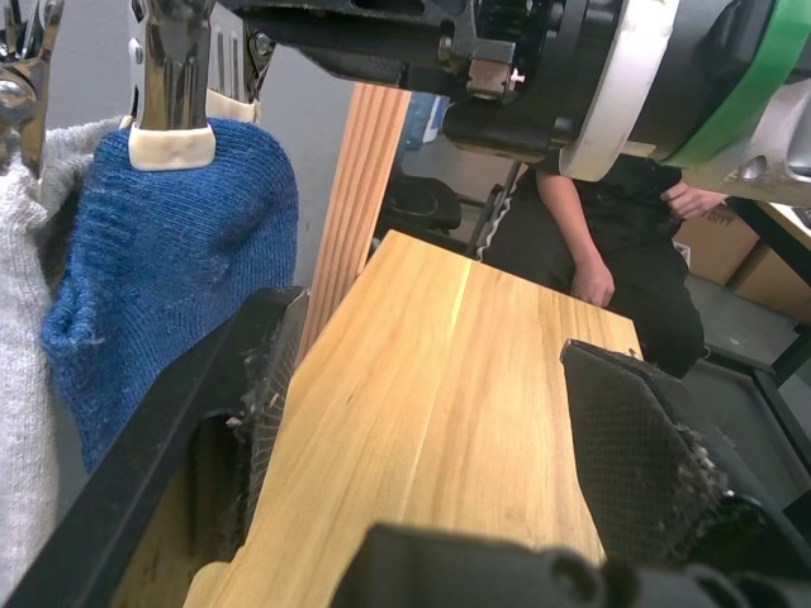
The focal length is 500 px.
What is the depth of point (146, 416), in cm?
6.1
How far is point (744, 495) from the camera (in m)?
0.059
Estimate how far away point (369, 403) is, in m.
0.322
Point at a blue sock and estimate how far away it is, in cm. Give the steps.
Location: (172, 247)
Edge pixels: (46, 351), (273, 139)
Apparent span = √((273 - 46)² + (351 - 139)²) = 311 px
Actual span ≈ 5.6 cm
Distance = focal length · actual span / apparent span = 500 · 5.6 / 311 = 9.0 cm
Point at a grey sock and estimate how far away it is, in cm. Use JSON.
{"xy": [32, 227], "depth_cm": 7.9}
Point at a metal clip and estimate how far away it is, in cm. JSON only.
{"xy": [27, 50], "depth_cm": 7.4}
